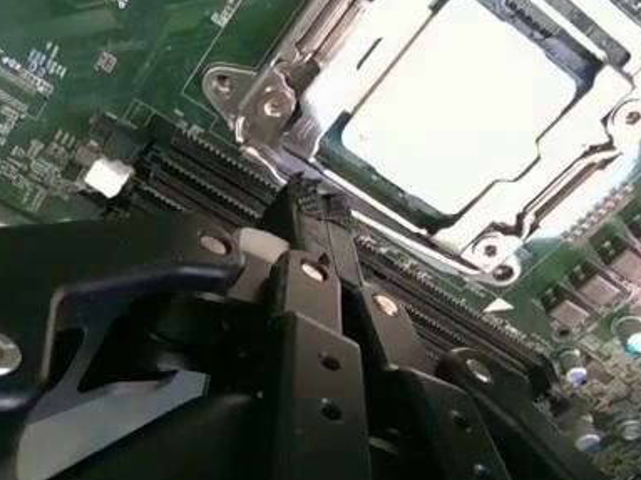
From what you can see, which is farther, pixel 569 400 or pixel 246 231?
pixel 569 400

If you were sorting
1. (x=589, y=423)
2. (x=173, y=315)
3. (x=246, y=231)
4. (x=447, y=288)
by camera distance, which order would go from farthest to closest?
(x=589, y=423)
(x=447, y=288)
(x=246, y=231)
(x=173, y=315)

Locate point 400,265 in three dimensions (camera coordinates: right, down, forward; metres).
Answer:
(0.022, 0.007, 0.190)

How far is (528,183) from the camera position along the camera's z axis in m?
0.170

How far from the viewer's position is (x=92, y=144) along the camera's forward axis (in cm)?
16.6

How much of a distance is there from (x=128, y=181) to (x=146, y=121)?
17mm

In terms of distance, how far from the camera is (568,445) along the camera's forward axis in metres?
0.108

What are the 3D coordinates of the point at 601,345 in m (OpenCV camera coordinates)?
(0.085, 0.032, 0.209)

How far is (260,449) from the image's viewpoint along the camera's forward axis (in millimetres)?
75

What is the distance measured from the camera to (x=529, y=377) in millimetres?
207

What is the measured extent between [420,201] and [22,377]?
0.124m

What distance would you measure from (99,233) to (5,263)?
18mm

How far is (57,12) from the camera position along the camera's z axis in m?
0.149

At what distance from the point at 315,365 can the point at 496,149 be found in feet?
0.306

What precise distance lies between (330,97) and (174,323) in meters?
0.072

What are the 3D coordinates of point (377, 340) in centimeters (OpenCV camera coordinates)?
(0.9, 1.7, 11.3)

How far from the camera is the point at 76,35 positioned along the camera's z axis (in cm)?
15.2

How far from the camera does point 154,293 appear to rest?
101mm

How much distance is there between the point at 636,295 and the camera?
0.198 meters

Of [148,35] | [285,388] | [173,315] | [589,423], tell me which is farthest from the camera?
[589,423]

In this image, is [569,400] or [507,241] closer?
[507,241]

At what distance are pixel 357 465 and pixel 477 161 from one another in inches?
4.16

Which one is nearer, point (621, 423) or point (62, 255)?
point (62, 255)
